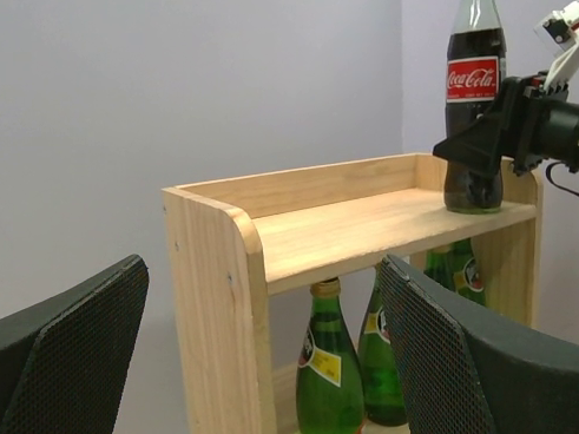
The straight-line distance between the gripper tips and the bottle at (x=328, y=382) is 31.3 cm.
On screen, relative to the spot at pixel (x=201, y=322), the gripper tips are higher.
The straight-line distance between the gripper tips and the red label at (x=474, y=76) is 41.3 cm.
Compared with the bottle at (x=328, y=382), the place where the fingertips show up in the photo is higher.
